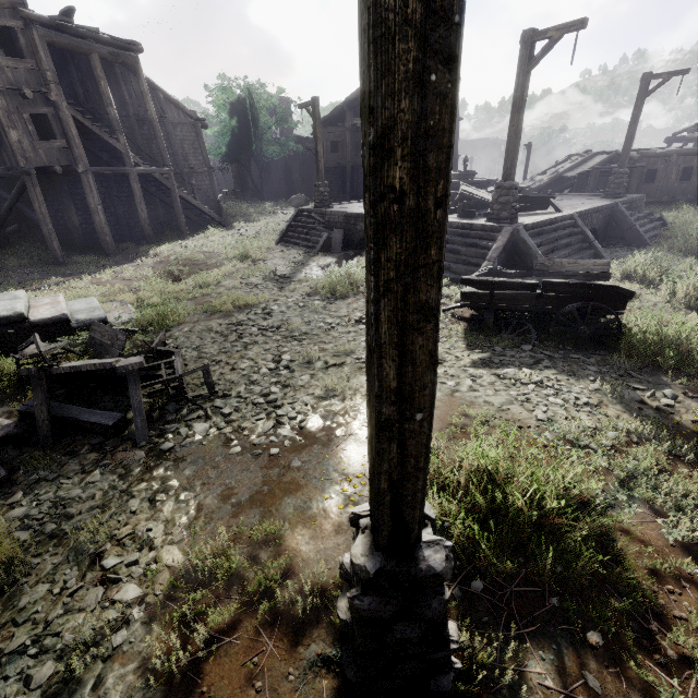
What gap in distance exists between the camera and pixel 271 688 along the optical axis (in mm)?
2523

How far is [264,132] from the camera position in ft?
114

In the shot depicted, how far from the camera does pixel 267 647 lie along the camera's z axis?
274cm

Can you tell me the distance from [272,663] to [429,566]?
5.46 ft

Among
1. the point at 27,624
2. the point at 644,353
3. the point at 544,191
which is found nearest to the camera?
the point at 27,624

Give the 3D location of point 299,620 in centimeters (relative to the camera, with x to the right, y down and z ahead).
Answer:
(-41, 225, 290)

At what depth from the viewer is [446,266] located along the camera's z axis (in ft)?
36.4

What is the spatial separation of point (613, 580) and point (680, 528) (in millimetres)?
981

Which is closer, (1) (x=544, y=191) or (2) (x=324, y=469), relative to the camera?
(2) (x=324, y=469)

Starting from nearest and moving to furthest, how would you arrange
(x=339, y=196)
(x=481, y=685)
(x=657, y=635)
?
(x=481, y=685) → (x=657, y=635) → (x=339, y=196)

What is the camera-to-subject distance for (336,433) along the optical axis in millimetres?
4930

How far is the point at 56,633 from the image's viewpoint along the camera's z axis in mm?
2873

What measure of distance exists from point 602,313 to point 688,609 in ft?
16.6

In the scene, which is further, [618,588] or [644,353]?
[644,353]

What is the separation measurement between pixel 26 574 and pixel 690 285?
13558mm

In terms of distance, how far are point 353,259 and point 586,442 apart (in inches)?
449

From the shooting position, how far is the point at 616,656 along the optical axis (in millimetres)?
2602

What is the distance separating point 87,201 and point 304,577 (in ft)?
67.2

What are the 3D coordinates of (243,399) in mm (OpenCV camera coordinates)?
(-1735, 836, 5754)

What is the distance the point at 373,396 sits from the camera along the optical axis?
1639 mm

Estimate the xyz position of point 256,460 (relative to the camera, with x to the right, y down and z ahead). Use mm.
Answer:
(-1197, 1451, 4531)

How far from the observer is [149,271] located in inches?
619
